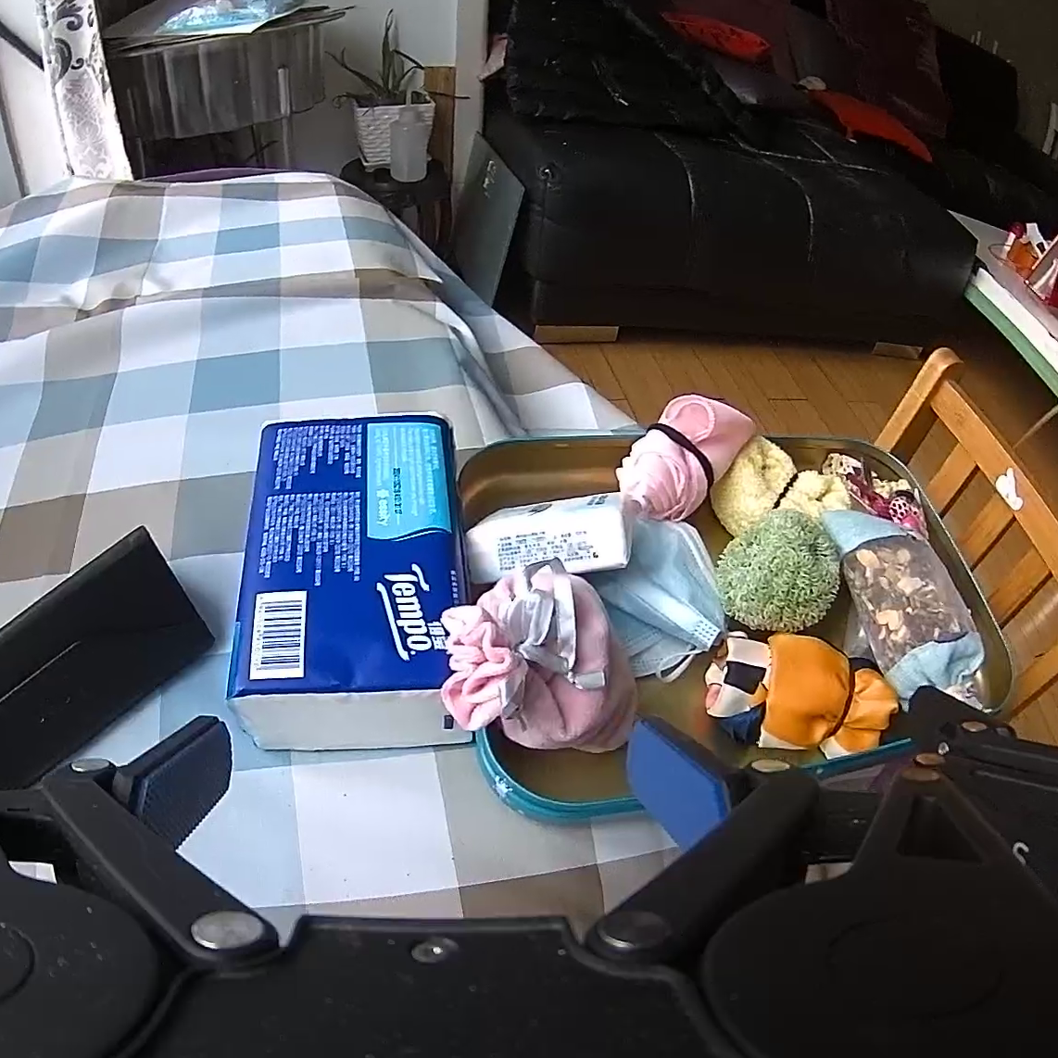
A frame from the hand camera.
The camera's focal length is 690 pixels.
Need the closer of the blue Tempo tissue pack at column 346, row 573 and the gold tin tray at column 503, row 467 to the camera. blue Tempo tissue pack
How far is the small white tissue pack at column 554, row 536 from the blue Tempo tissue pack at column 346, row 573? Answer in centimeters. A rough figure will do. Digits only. 9
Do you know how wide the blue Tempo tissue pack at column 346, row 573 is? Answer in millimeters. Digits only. 92
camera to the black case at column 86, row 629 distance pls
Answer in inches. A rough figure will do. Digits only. 11
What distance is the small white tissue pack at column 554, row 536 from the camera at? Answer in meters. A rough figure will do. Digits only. 0.29
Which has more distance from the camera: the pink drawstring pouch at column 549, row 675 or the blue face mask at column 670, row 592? blue face mask
